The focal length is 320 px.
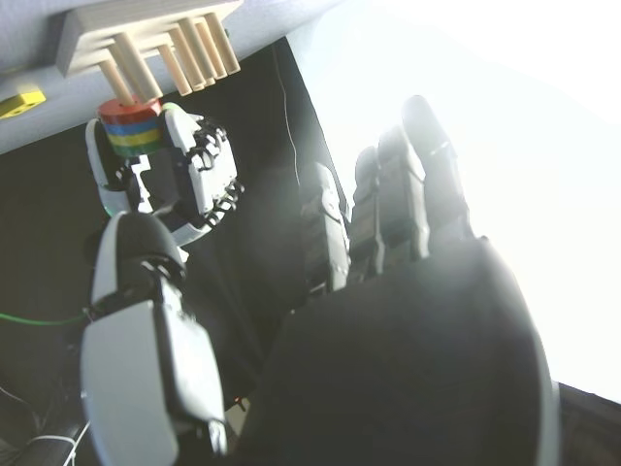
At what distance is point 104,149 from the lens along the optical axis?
0.26m

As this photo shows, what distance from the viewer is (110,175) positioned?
0.26 m

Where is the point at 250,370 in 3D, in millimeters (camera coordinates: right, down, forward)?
(-230, 346, 904)

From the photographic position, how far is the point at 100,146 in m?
0.26

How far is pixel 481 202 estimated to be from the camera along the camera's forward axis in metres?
0.58

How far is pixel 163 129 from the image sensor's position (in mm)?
235

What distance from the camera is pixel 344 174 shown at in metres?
0.82

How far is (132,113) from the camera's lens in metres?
0.22

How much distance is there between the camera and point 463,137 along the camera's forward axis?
1.855 feet

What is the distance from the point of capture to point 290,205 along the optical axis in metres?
0.88
